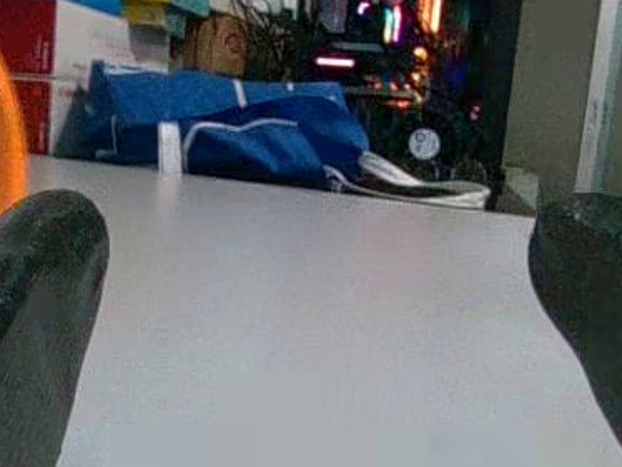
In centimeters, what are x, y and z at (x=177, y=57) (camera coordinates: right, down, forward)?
(-24.9, -32.8, 122.6)

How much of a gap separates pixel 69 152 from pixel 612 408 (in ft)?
3.010

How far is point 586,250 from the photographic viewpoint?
0.090 metres

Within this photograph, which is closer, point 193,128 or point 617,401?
point 617,401

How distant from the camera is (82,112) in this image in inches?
36.90

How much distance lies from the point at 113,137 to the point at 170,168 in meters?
0.121

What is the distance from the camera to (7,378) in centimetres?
6.4

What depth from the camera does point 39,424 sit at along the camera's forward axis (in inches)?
2.84

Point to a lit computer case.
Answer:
(404, 39)

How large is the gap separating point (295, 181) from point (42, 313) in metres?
0.763

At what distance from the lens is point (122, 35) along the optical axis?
1.016 m

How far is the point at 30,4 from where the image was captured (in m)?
0.862

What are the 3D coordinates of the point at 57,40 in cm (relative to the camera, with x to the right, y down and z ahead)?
(-33.8, -25.7, 86.5)

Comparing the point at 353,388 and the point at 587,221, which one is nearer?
the point at 587,221

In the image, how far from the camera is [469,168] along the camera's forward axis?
982 millimetres

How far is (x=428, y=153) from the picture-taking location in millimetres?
1054

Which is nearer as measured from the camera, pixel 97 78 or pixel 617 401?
pixel 617 401

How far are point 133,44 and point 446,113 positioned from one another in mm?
514
